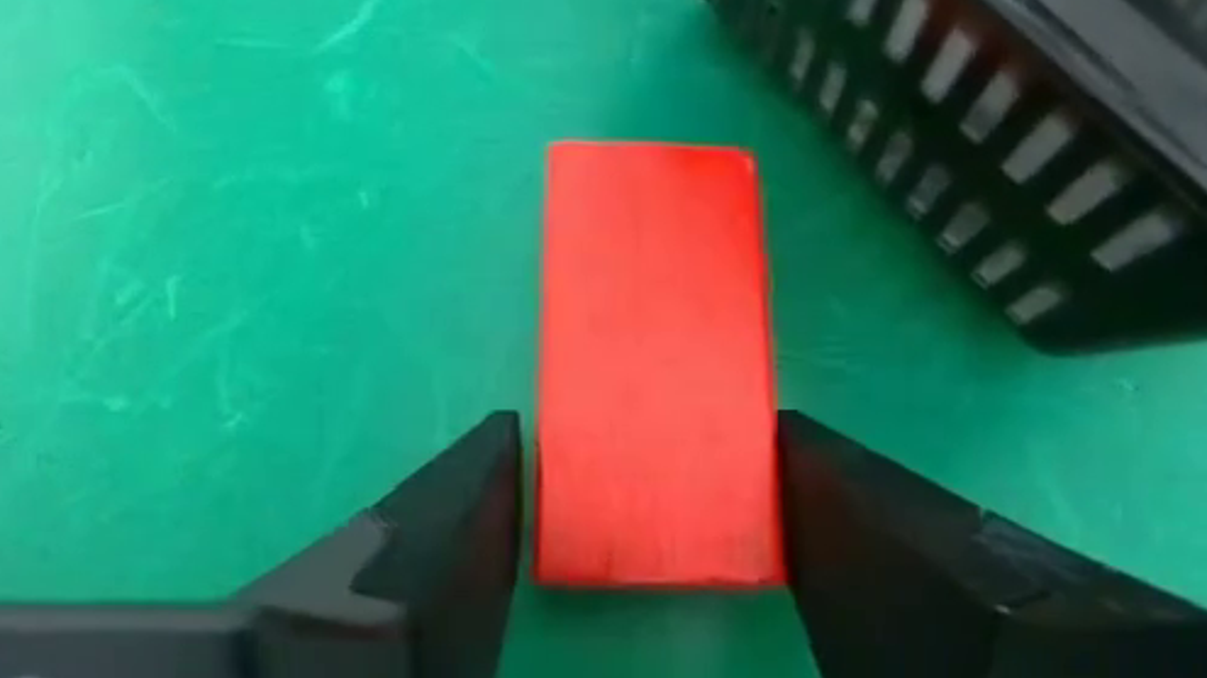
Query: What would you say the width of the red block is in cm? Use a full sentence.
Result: In reality, the red block is 3.0 cm wide.
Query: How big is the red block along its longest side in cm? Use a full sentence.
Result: The true length of the red block, not its pixel size, is 6.0 cm.
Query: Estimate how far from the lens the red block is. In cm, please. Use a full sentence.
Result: Looking through the camera, the red block is about 9.8 cm away.
